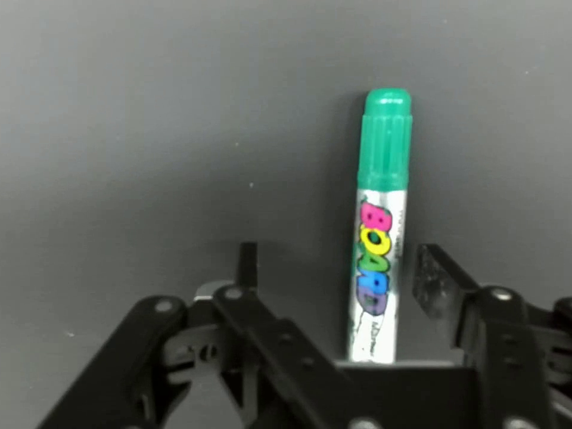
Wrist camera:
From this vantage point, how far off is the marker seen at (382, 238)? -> ~6.3 in.
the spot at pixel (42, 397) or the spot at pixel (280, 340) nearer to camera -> The spot at pixel (280, 340).
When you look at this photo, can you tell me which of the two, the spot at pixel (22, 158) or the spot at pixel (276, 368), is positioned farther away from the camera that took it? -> The spot at pixel (22, 158).
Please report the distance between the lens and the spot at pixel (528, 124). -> ~6.5 in.
